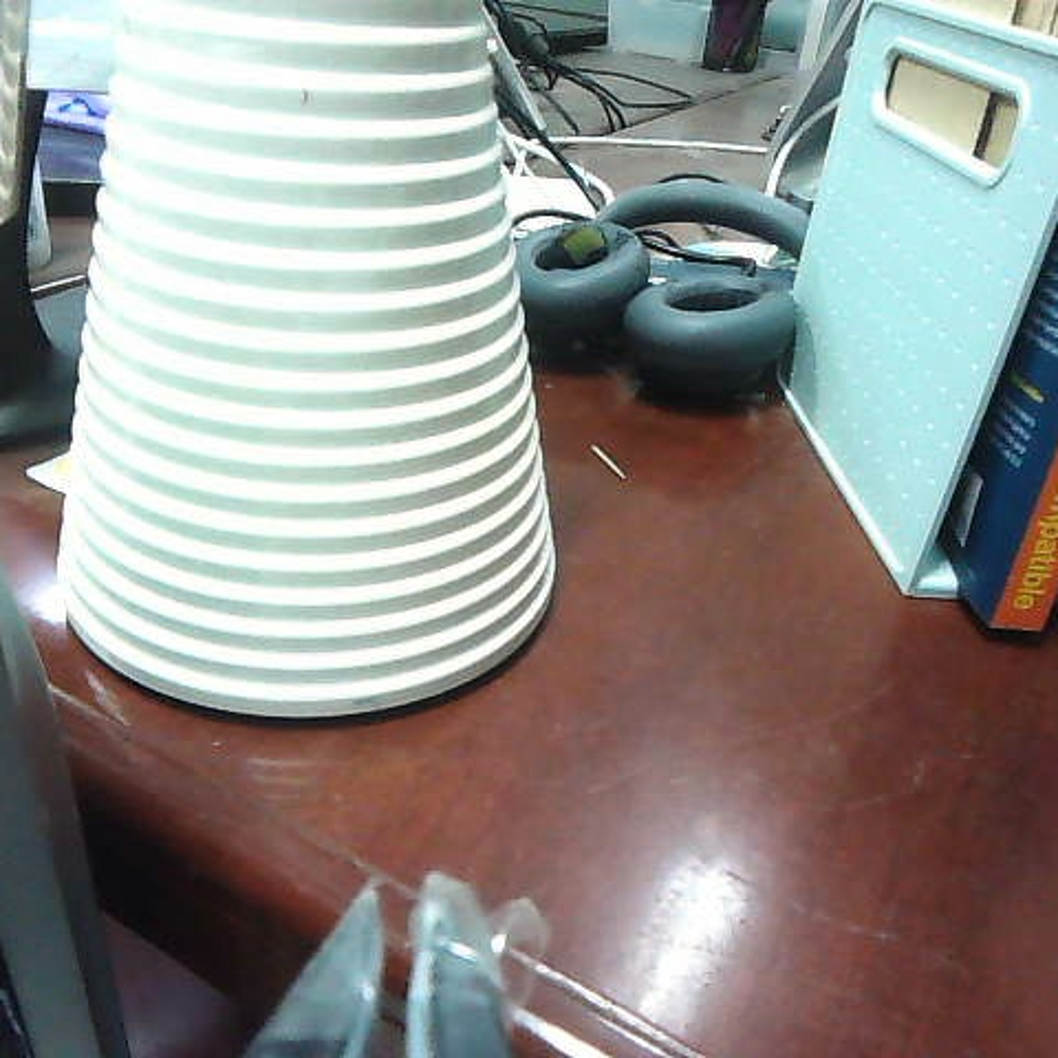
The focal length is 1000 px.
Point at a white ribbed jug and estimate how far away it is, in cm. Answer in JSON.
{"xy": [311, 355], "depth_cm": 25.7}
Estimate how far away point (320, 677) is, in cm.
28.8
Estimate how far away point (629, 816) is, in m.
0.275
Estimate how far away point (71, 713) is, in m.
0.295
